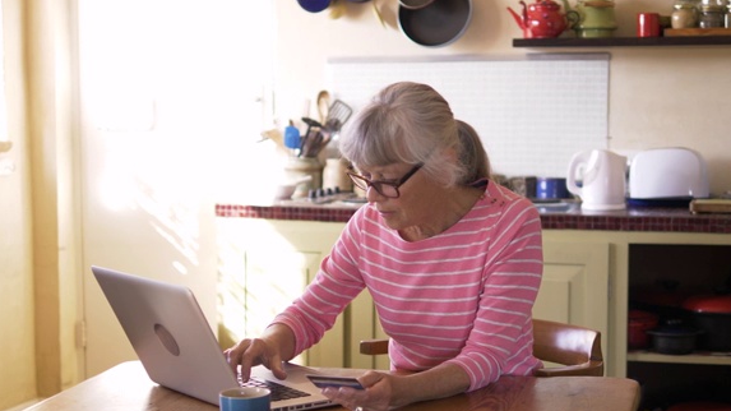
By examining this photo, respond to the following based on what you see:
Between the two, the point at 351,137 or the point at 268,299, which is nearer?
the point at 351,137

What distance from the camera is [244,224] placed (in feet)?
12.4

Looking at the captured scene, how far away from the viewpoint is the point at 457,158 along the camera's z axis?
2.12m

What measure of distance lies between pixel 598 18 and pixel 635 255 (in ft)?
2.83

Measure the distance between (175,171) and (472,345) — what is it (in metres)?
2.63

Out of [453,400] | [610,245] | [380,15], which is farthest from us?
[380,15]

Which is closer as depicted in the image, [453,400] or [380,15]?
[453,400]

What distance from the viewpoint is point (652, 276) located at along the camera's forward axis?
3979 mm

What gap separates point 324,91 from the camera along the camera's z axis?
13.8 feet

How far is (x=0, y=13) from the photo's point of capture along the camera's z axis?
408 cm

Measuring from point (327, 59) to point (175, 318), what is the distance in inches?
102

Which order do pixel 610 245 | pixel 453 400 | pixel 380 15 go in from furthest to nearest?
pixel 380 15 → pixel 610 245 → pixel 453 400

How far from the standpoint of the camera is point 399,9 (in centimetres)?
407

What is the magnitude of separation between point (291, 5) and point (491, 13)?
30.5 inches

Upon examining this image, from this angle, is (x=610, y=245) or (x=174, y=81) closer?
(x=610, y=245)

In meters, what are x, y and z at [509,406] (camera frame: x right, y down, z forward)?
(0.23, 0.33, 1.78)

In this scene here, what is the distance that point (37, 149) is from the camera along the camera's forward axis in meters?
4.27

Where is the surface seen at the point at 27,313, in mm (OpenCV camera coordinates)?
(-1317, 420, 4276)

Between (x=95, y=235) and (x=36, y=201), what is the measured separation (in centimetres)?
28

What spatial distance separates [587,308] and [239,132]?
1.57 metres

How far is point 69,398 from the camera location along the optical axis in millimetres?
1855

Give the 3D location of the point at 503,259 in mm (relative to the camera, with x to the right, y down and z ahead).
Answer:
(253, 100, 2022)

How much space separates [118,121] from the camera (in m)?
4.38
